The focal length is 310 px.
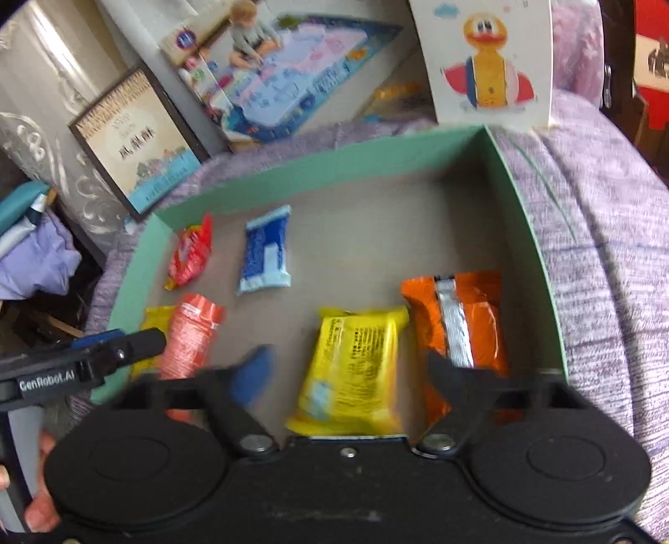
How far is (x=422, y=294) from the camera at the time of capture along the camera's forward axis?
0.665ft

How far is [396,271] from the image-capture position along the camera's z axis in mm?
240

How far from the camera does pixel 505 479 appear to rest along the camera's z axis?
0.136 feet

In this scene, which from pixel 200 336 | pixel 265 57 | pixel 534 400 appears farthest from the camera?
pixel 265 57

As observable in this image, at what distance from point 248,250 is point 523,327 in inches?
9.55

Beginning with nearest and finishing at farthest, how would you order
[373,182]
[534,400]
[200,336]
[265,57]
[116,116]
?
[534,400] < [200,336] < [373,182] < [265,57] < [116,116]

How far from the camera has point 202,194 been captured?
306 millimetres

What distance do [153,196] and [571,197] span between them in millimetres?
576

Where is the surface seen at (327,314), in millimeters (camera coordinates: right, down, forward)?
(-14, 27, 222)

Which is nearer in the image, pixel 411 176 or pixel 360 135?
pixel 411 176

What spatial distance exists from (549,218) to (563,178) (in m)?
0.057

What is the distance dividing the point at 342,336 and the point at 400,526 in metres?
0.163

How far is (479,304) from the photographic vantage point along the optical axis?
0.602 ft

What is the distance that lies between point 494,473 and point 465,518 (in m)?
0.011

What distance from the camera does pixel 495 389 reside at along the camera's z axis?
7.5cm

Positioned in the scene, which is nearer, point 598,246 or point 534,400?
point 534,400

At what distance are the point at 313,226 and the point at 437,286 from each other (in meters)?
0.139

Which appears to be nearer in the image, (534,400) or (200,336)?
(534,400)

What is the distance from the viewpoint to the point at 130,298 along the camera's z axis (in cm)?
28.9

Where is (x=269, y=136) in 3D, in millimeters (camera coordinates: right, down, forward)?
(-112, -205, 416)

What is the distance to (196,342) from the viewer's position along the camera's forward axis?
0.836 ft

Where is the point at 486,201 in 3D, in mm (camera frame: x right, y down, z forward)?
(120, -64, 242)

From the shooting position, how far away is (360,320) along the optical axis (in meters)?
0.201
